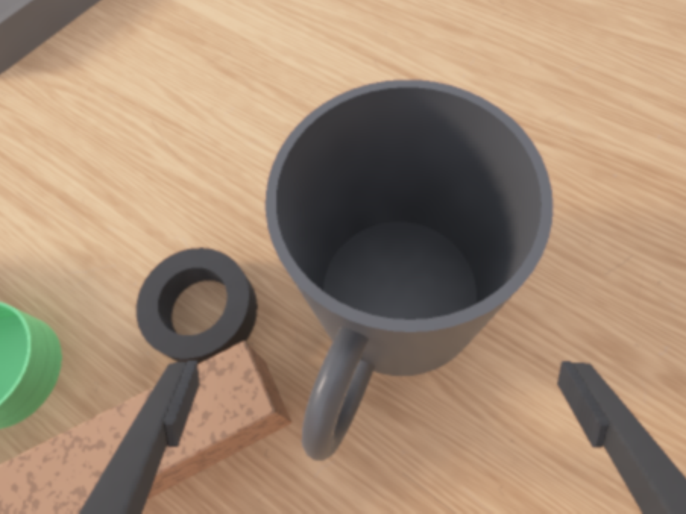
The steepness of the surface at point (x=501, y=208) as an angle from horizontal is 87 degrees.
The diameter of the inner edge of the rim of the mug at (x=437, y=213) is 8 cm.
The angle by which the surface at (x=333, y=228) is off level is 87 degrees.
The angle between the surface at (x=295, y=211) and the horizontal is 87 degrees.
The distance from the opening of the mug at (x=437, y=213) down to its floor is 10 cm.
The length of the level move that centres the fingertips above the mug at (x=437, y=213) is 6 cm.
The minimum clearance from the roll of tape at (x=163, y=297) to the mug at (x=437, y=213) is 3 cm.
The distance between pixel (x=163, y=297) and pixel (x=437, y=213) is 13 cm.
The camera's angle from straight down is 22 degrees.
